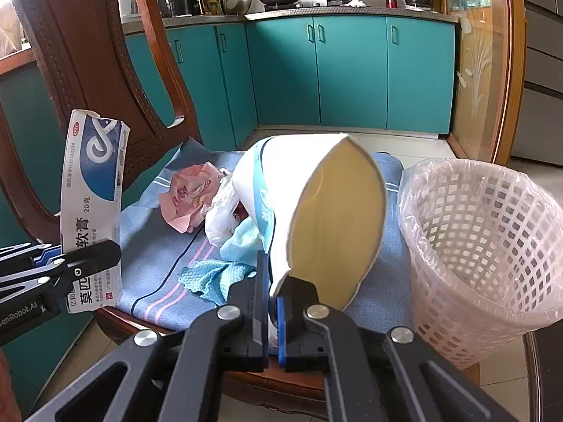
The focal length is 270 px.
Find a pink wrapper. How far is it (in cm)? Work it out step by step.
Position in the image: (194, 186)
Opposite edges: (169, 224), (212, 164)
Size in pixels = sqrt((212 - 169)^2 + (224 - 164)^2) = 74 px
Actual size: about 10.8 cm
Depth = focal length * actual size / size in pixels = 270 * 10.8 / 74 = 39.4 cm
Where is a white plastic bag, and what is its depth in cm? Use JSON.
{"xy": [221, 223], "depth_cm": 27.9}
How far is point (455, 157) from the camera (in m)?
1.28
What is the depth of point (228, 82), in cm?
133.4
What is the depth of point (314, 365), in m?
0.07
